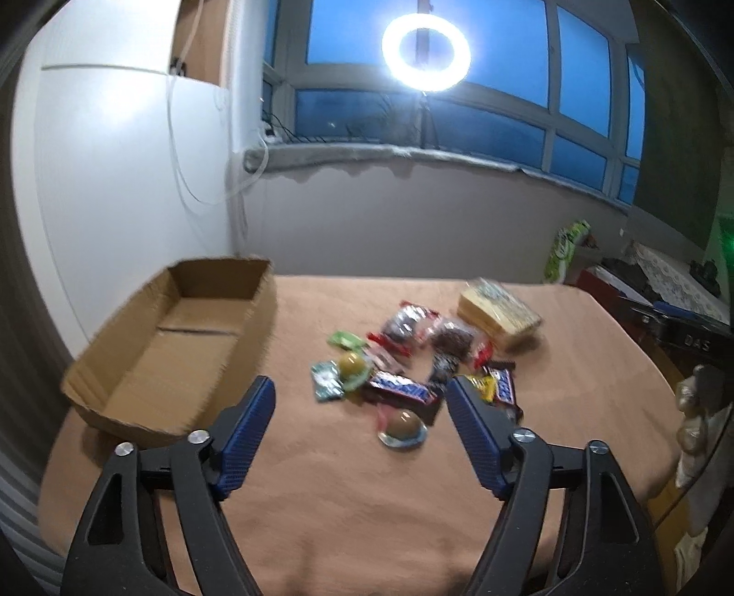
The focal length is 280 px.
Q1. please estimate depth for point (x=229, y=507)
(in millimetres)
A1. 151

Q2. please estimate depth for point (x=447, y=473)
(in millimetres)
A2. 189

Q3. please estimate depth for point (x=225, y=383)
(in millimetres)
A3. 191

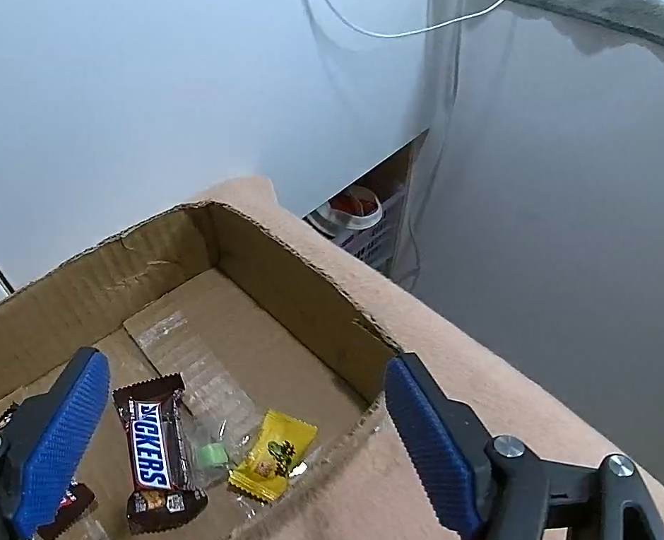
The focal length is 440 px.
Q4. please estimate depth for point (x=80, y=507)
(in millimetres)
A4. 170

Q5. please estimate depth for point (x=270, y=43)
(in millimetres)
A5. 344

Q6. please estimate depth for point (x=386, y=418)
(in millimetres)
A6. 235

